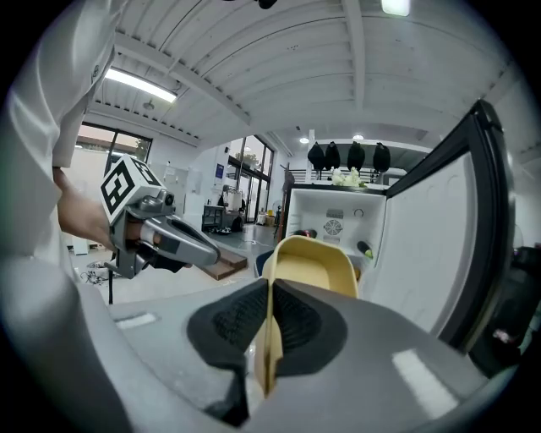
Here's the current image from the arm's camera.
### Guess how far the point at (231,260) is from the lens. Round it. Tell me briefly.
2.1 m, roughly.

### Estimate the camera's range to the point at (219,208). Round it. Answer in a sentence.
That's 4.0 m.

### Depth-wise, how much farther is the point at (261,157) than the point at (165,171)? Round it. Tell me briefly.
by 3.8 m

### Camera distance of the point at (227,199)? Round it. Answer in a sentence.
It's about 4.4 m away.

### Please tell me the depth of the point at (346,238) as seen from the camera. Round it. Tell me briefly.
0.6 m or so.

### Judging from the image, how far is the point at (227,199) from the point at (165,171)? Round it. Answer in a sentence.
I'd say 2.3 m.

### Please compute the straight-line distance between the point at (346,238) and the point at (261,157). Round it. Answer in a sentence.
It comes to 6.3 m.

### What is the distance between the point at (188,237) and the point at (231,260), measured point to point? Round it. Tell me briefly.
About 2.2 m, straight-line.

